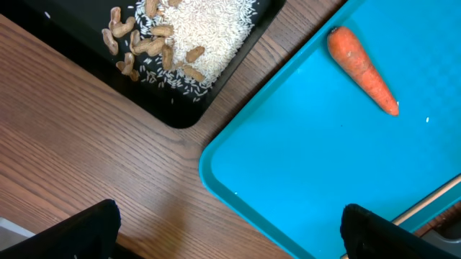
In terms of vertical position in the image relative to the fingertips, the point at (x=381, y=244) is further down.
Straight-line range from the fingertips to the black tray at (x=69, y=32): 27.8 cm.
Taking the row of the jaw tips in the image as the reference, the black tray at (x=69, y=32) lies above it.
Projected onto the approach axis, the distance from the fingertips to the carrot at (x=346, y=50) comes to 17.9 cm.
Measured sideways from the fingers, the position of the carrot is 11.8 cm to the right.
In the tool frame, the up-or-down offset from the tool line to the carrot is 4.1 cm up.
